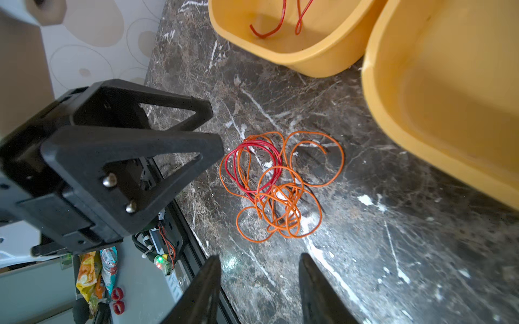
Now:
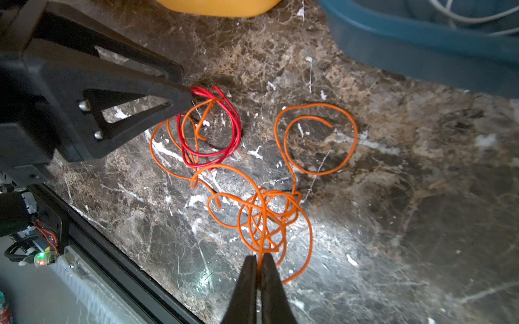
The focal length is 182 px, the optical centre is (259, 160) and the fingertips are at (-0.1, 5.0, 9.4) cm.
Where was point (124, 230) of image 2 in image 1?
[241, 293]
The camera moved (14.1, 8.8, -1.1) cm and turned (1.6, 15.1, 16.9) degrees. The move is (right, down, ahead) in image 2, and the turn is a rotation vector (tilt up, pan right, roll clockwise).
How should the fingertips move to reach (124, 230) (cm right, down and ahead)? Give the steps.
In image 1: (241, 293)
Lens distortion: small
Without the rotation = (241, 293) rotated by (-1.6, -15.1, -16.9) degrees = (234, 312)
Disparity in x = 234 - 124 = 110 px
Pixels from centre = 234 - 259 = -25 px
Depth = (focal length * move right - pixels from centre * move ahead) / disparity = (182 * 14.1 - (-25) * (-1.1)) / 110 = (2566.2 - 27.5) / 110 = 2538.7 / 110 = 23.1 cm
Right of the camera ≈ -17.3 cm
Down from the camera ≈ 8.4 cm
From the fingertips = (right, down, depth) - fingertips = (-17.3, 8.4, 23.1) - (-0.1, 5.0, 9.4) = (-17.2, 3.4, 13.7) cm
Would the fingertips close on that exact spot? no
